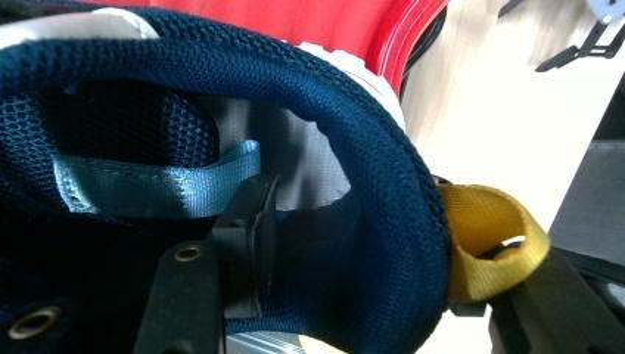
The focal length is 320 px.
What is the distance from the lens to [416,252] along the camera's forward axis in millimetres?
68

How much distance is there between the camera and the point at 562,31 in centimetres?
38.5

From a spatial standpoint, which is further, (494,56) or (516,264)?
(494,56)

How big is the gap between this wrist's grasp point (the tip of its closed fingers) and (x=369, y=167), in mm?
44

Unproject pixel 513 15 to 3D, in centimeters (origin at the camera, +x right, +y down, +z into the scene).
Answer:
(24.8, -20.0, 39.2)

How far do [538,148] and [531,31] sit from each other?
0.146 m

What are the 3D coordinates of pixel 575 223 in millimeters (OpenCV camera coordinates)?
(424, 75, 513)

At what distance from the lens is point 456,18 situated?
406mm

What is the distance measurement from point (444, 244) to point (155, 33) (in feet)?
0.242

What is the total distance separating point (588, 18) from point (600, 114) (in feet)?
0.379

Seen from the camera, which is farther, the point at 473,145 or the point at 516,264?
the point at 473,145

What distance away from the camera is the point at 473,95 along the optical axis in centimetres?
42.0

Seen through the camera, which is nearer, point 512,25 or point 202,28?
point 202,28

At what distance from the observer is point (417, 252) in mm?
68

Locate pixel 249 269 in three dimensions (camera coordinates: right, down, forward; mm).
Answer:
(-14, 21, 72)

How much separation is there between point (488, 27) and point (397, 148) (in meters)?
0.430

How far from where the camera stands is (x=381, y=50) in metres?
0.142

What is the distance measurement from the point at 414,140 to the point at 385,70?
1.066 ft

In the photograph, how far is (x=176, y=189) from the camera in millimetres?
101

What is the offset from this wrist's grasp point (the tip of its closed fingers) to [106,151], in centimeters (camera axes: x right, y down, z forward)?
(-7.4, -1.6, -1.4)

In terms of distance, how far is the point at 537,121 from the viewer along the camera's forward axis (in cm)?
41.1

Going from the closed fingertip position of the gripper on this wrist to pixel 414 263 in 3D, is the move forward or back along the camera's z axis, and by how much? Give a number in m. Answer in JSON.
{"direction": "back", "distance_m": 0.045}

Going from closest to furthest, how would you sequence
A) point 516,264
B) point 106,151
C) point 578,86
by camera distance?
point 516,264
point 106,151
point 578,86

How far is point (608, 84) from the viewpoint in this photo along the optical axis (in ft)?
1.270

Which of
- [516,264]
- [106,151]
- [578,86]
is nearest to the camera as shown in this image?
[516,264]

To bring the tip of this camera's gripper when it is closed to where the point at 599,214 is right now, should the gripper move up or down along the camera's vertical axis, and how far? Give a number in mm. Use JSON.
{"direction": "down", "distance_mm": 51}

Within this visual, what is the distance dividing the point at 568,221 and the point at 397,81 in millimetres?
541
